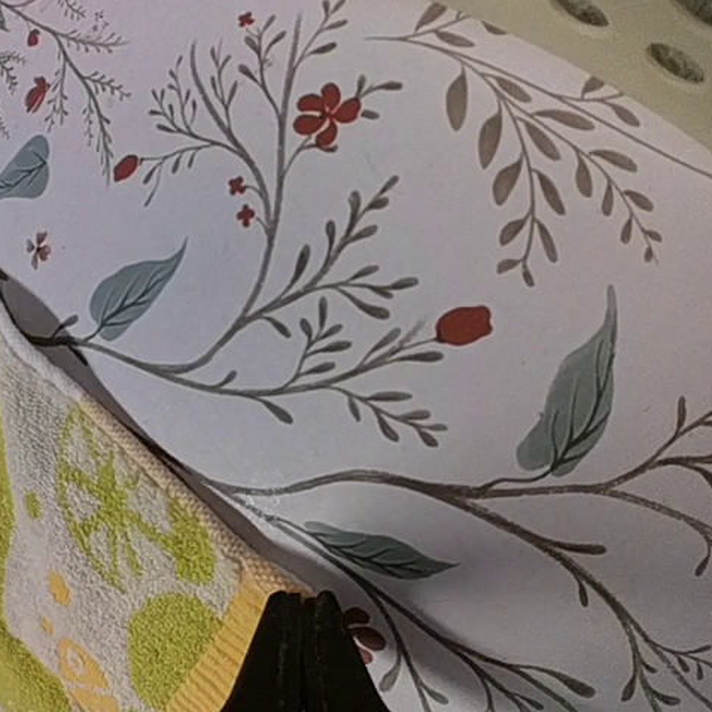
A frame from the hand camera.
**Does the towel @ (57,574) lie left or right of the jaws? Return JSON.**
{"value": "left"}

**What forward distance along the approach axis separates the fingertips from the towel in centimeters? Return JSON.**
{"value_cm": 2.9}

